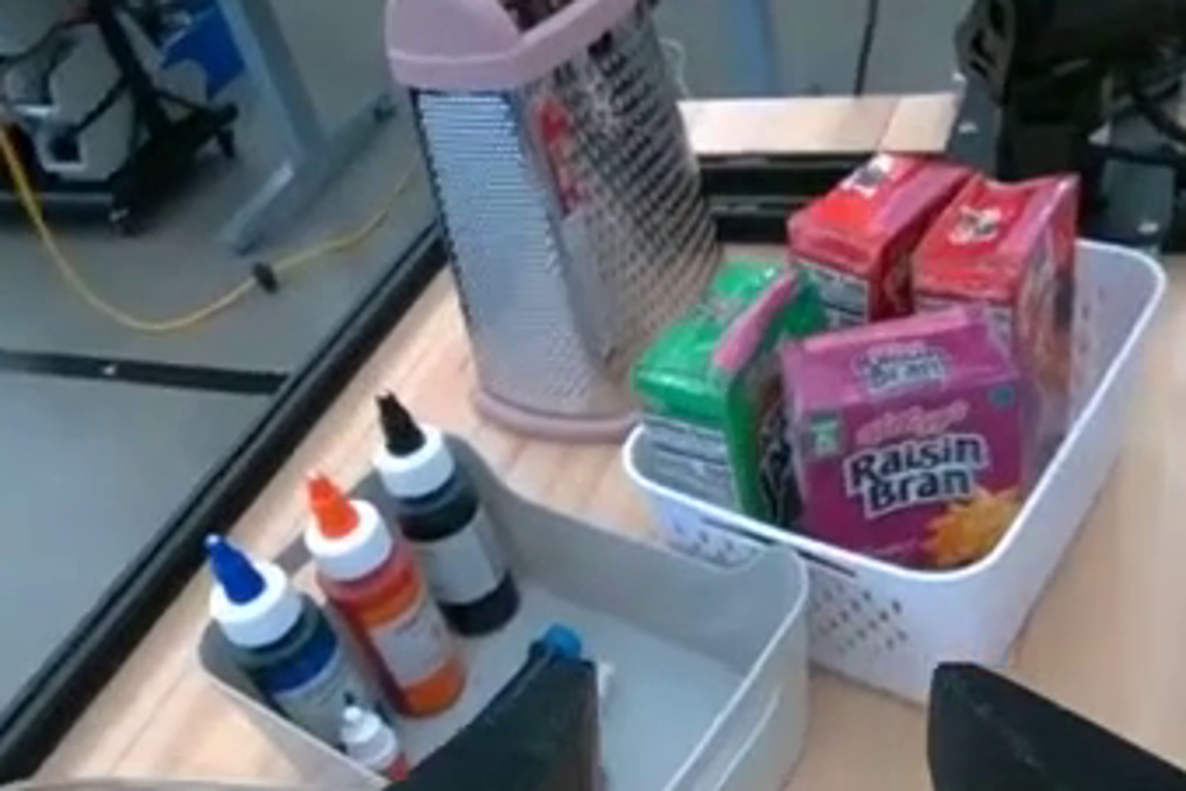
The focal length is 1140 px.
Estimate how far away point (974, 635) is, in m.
0.384
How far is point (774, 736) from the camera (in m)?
0.387
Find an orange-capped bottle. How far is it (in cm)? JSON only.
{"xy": [365, 565], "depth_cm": 40.8}
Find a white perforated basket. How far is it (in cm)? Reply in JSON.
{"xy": [904, 621], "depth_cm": 38.3}
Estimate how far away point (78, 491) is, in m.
2.169
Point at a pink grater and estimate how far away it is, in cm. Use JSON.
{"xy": [523, 36], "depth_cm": 46.4}
